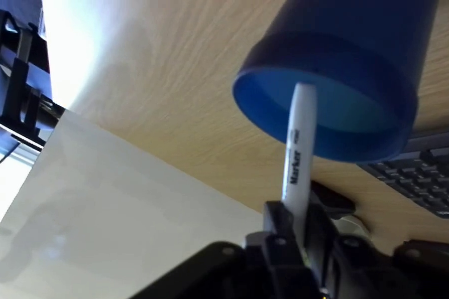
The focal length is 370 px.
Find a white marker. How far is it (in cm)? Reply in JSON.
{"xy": [300, 146], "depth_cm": 14.8}
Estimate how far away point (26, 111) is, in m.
1.81
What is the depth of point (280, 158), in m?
0.50
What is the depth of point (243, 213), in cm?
106.6
